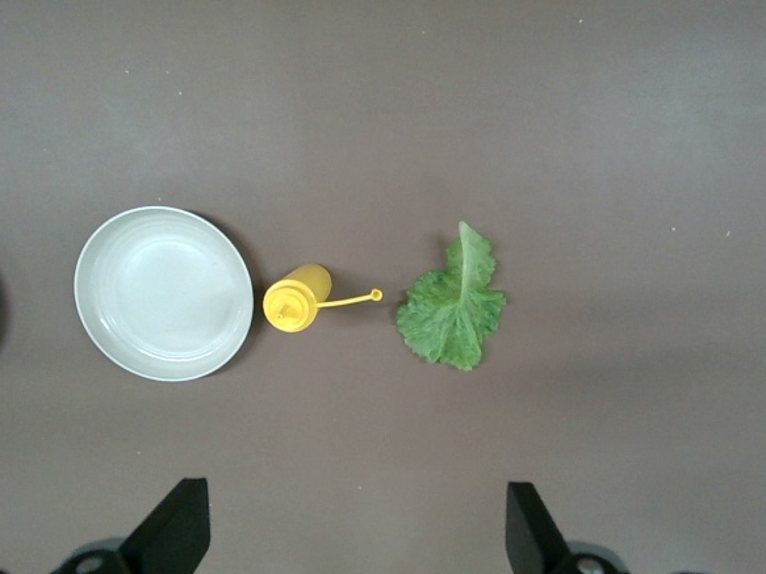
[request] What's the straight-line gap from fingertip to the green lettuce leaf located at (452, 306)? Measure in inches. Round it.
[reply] 17 inches
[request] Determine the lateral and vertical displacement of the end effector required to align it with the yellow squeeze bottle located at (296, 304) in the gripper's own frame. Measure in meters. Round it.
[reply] left: 0.07 meters, up: 0.03 meters
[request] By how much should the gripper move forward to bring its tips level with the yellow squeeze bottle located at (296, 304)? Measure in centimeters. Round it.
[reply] 28 centimeters
